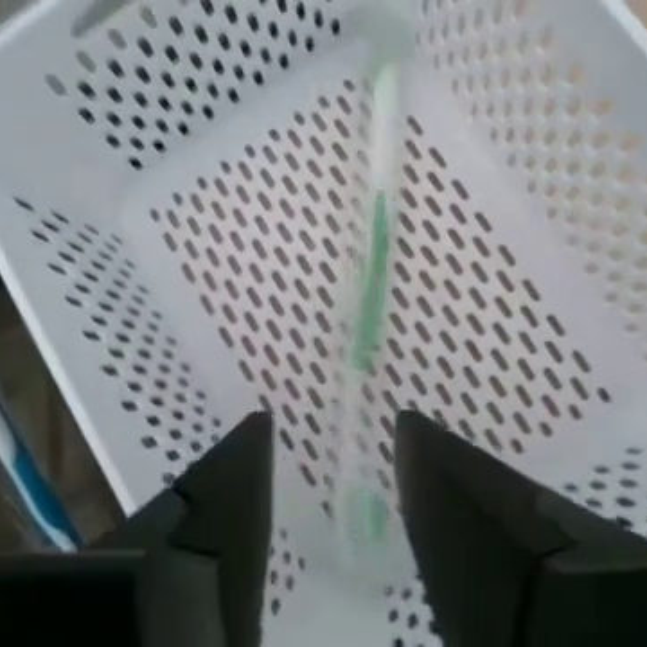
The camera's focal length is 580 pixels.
I want to know the distance between the gripper fingertips and the white basket @ 541,270. Use meters. Digits only.
Answer: 0.124
Is the green handle @ 371,270 still farther away than 0.05 m along the line the tool tip is pointing? (yes/no)
Answer: Yes
Is it a move to the right to line the TCP up with the green handle @ 371,270? (yes/no)
Answer: Yes
Find the gripper-frame vertical offset from the pointing axis to the green handle @ 371,270. Use meters.
Answer: up 0.004
